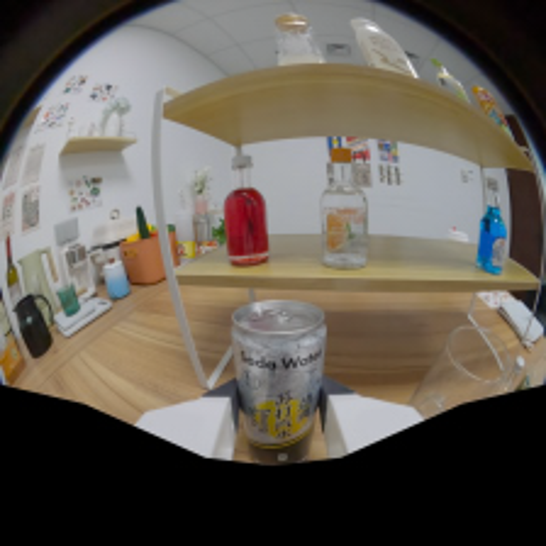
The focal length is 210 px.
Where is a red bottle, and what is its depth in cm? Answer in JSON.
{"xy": [247, 215], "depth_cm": 17.2}
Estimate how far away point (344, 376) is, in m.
0.244
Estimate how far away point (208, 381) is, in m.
0.246
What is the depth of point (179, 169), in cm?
118.0
